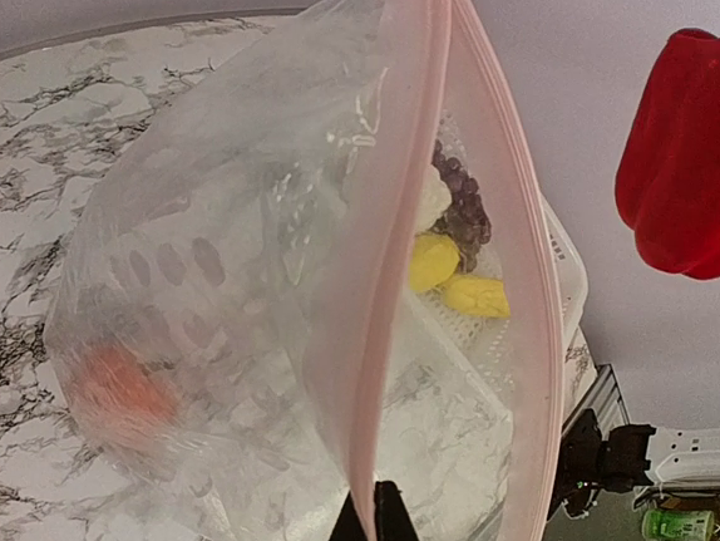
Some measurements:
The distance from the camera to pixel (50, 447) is 0.255 meters.
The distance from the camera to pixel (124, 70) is 0.371 meters.
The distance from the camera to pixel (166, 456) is 0.302 meters.
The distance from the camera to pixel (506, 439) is 0.490 meters.
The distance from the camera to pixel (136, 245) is 0.349 meters.
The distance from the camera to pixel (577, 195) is 0.611 meters.
